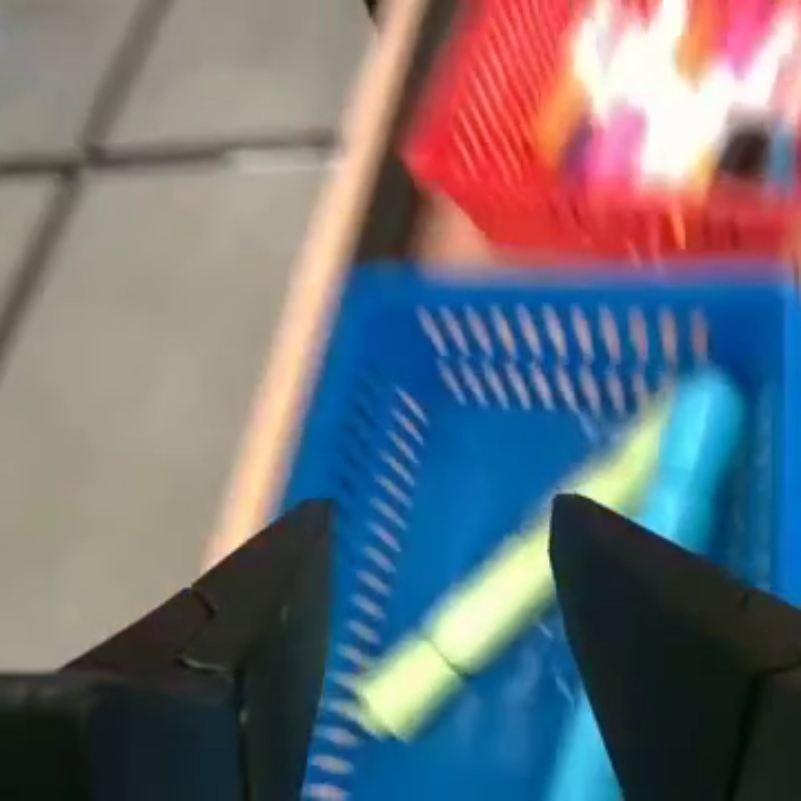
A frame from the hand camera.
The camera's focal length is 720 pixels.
Question: Which has less clearance from the photo's top edge, the green marker seen at (x=490, y=608) or the light-blue plastic marker seen at (x=701, y=430)?
Answer: The light-blue plastic marker.

Question: If the image is rotated 180 degrees, which side of the light-blue plastic marker seen at (x=701, y=430) does the green marker seen at (x=490, y=608) end up on: left or right?
Answer: Right.

Question: Does the light-blue plastic marker seen at (x=701, y=430) fall inside the right half of the frame?
Answer: Yes.

Question: Reading the photo as a north-up map, which of the light-blue plastic marker seen at (x=701, y=430) or the green marker seen at (x=490, y=608) would you reach first when walking in from its southern edge?
Answer: The green marker.

